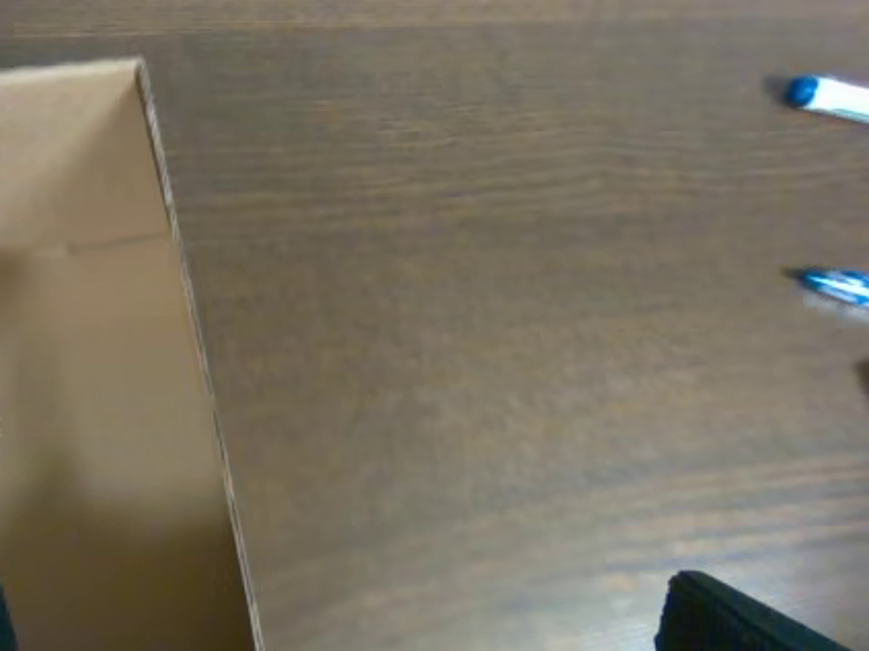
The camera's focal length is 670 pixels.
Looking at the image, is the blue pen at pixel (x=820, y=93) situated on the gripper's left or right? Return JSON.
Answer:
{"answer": "right"}
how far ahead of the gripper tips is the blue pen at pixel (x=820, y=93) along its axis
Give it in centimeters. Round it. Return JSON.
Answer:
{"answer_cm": 30}
